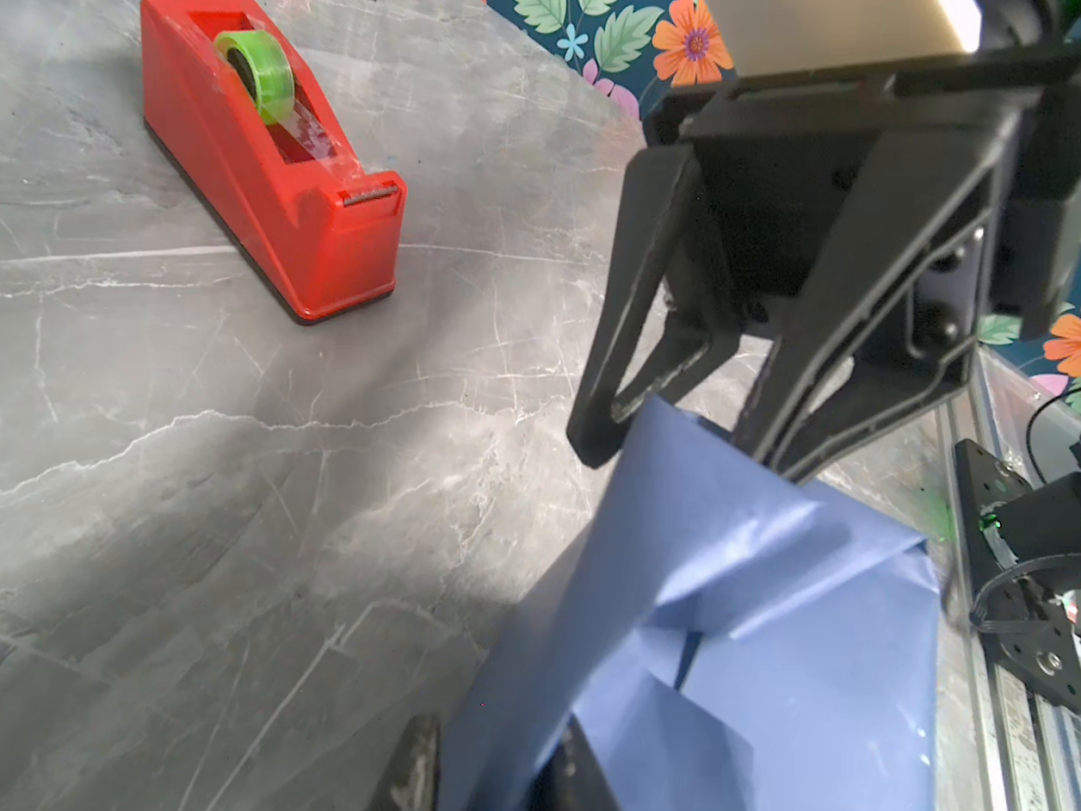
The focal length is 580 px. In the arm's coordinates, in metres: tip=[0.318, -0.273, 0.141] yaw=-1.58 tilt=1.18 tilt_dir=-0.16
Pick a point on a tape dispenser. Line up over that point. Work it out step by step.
Tape dispenser: at (275, 154)
Where the gripper would land: (489, 751)
Error right in the image ≈ -0.082 m
Error up in the image ≈ 0.238 m
Image right, in the arm's axes = (cos(yaw), sin(yaw)) = (cos(-1.58), sin(-1.58)) = (-0.009, -1.000)
Image up, in the arm's axes = (-sin(yaw), cos(yaw)) = (1.000, -0.009)
Move = error right * image right + error up * image up = -0.082 * (-0.009, -1.000) + 0.238 * (1.000, -0.009) = (0.239, 0.080) m
Goal = tip + move = (0.318, -0.273) + (0.239, 0.080) = (0.557, -0.193) m
Distance to move = sqrt(0.239^2 + 0.080^2) = 0.252 m
Lined up already (within 0.02 m)? 0.252 >= 0.02, so no
